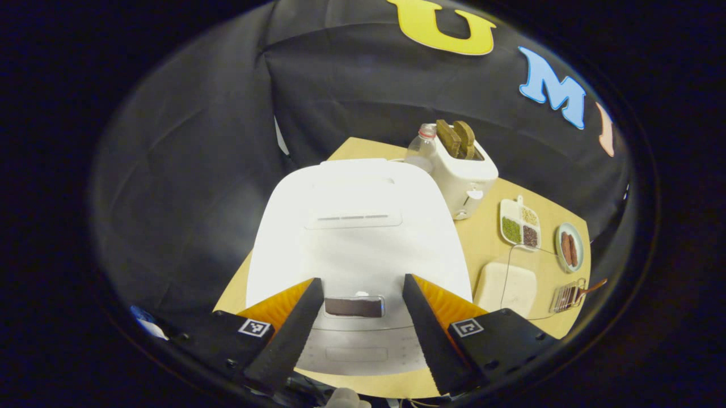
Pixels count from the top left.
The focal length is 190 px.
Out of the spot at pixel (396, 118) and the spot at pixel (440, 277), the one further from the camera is the spot at pixel (396, 118).
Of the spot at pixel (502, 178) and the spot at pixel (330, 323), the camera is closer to the spot at pixel (330, 323).
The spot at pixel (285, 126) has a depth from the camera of 72.2cm.
